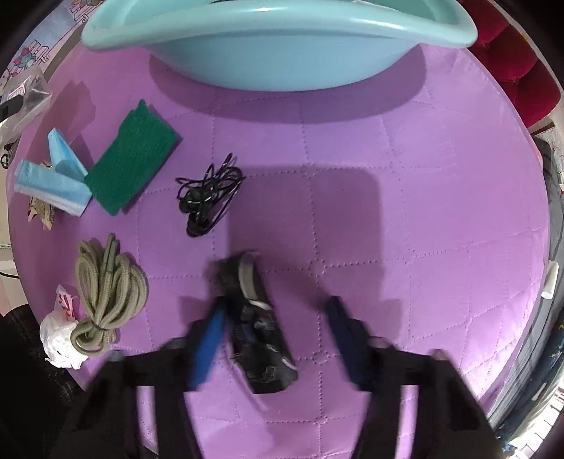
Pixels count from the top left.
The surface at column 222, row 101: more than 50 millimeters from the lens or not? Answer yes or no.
Yes.
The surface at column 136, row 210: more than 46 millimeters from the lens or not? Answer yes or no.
Yes.
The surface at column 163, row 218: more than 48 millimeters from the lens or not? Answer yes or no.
Yes.
